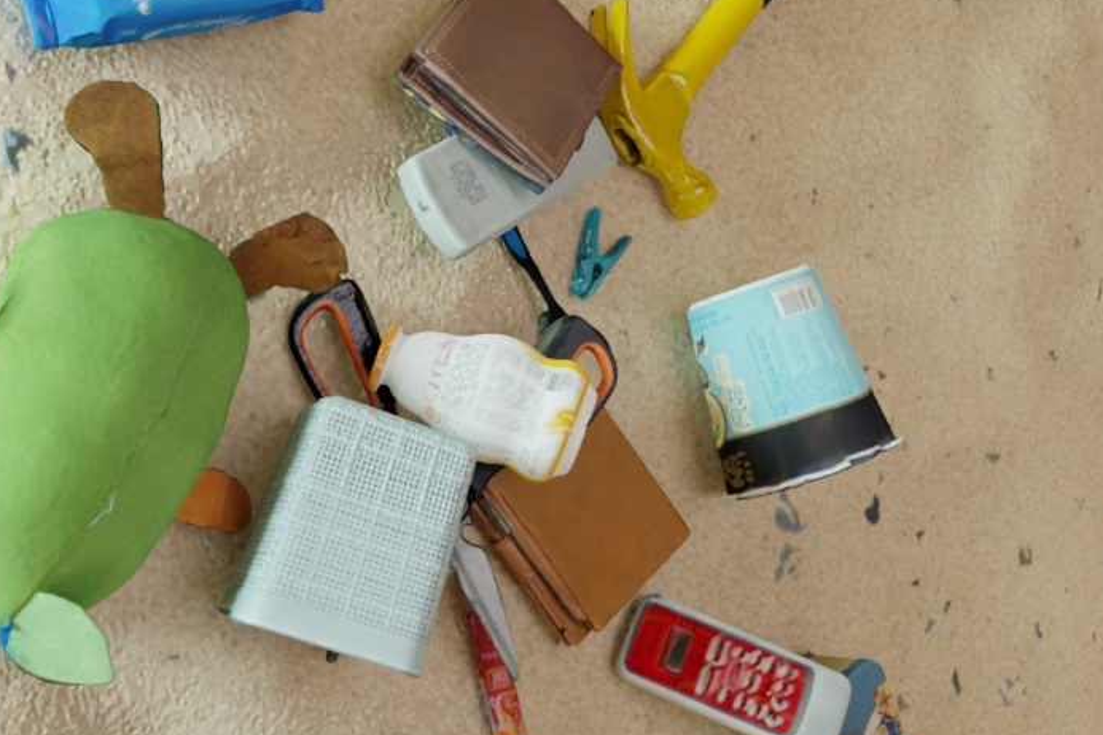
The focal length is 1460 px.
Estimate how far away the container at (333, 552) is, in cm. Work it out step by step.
Edge pixels: (399, 417), (319, 648)
Physical size ≈ 11.6 cm
Size in the image = √((399 − 319)² + (648 − 417)²) = 244 px
Distance from the camera = focal length × physical size / size in the image = 1460 × 11.6 / 244 = 69.4 cm
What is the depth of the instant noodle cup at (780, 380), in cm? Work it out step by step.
Edge pixels: (750, 283), (819, 479)
Physical size ≈ 12.5 cm
Size in the image = √((819 − 750)² + (479 − 283)²) = 208 px
Distance from the camera = focal length × physical size / size in the image = 1460 × 12.5 / 208 = 87.7 cm
